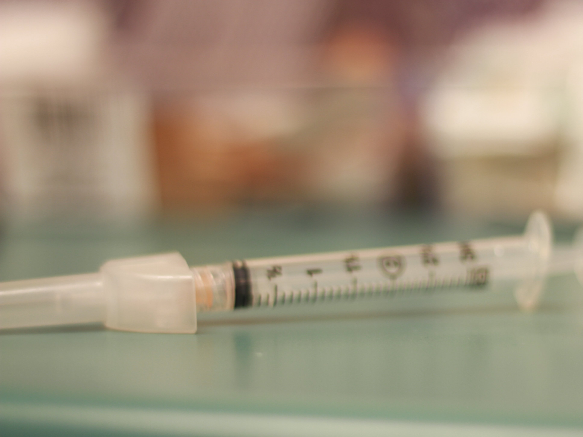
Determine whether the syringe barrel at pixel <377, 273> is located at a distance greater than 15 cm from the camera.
yes

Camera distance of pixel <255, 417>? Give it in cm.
16.7 cm.

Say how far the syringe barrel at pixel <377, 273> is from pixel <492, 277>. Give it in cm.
About 2.7 cm.

